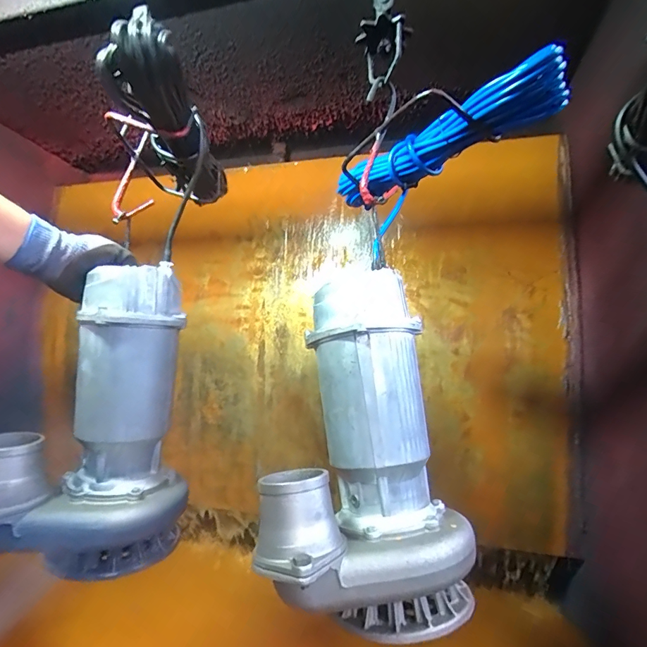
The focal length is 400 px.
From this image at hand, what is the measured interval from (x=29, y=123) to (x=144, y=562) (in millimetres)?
1632

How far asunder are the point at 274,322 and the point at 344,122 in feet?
2.44

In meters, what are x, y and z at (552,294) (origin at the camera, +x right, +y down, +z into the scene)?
(0.641, -0.082, 1.111)

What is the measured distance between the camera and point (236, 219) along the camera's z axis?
57.53 inches

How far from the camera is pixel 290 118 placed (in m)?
1.36

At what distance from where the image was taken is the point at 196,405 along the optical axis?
1.40 meters

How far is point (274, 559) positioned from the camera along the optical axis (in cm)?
36.2

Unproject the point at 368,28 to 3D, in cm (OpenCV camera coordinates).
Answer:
(6.2, -39.9, 53.7)

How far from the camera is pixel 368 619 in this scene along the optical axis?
403 millimetres

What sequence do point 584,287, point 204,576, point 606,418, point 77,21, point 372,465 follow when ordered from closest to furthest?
point 372,465, point 77,21, point 606,418, point 584,287, point 204,576

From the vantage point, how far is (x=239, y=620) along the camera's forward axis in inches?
46.70

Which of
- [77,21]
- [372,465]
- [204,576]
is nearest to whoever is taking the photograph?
[372,465]

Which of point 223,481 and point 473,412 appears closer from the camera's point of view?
point 473,412

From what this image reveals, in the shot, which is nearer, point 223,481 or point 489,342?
point 489,342

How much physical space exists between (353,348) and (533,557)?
43.05 inches

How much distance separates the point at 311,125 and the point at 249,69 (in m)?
0.29

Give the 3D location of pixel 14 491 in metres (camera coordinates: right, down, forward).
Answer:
(-0.352, 0.191, 0.451)

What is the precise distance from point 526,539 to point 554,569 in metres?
0.15

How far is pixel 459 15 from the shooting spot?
560 mm

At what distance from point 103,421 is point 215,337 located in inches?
35.38

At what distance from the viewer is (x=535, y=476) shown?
109.0 centimetres

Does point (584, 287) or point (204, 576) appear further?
point (204, 576)

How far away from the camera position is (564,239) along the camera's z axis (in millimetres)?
1133
